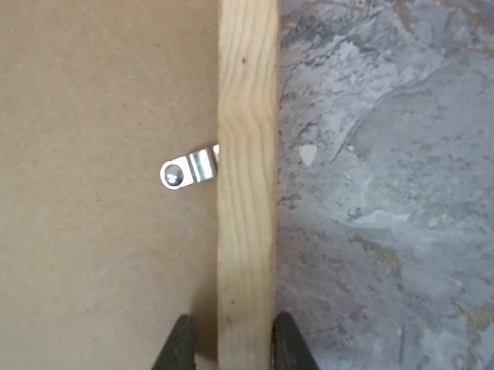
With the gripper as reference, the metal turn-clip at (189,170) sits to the left.
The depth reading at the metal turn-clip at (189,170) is ninety-four millimetres.
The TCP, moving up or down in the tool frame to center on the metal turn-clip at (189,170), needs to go thirty-nine millimetres up.
